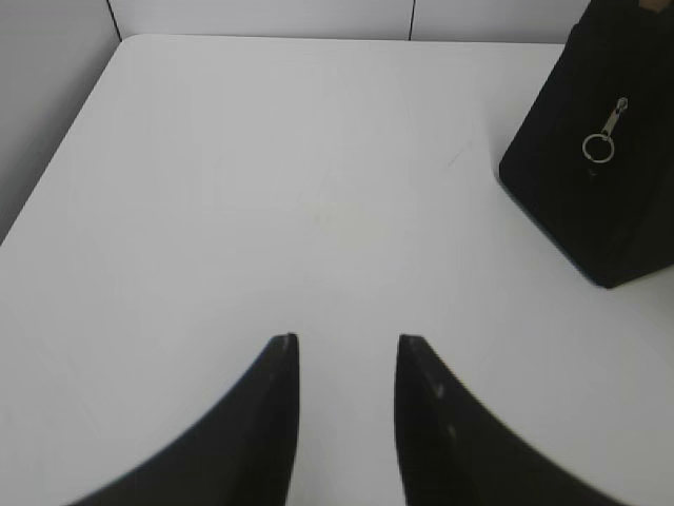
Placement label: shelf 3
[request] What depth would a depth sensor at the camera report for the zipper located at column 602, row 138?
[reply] 40.8 cm
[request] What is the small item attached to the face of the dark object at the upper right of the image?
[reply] A pull with a ring
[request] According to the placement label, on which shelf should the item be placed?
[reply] The item should be placed on shelf 3.
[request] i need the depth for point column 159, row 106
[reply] 60.8 cm
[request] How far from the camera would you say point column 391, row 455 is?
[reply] 34.2 cm
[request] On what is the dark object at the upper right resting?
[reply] On a white surface
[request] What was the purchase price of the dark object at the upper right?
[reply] The purchase price cannot be determined from the photo.
